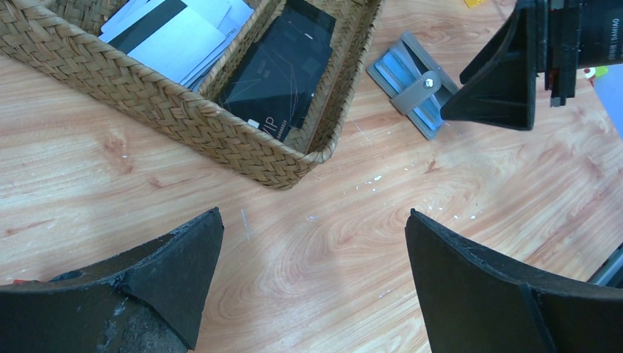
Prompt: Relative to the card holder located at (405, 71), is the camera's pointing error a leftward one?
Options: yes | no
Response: yes

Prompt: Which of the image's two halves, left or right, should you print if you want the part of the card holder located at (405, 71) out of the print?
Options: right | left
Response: left

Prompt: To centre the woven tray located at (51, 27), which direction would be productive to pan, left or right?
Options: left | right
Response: left

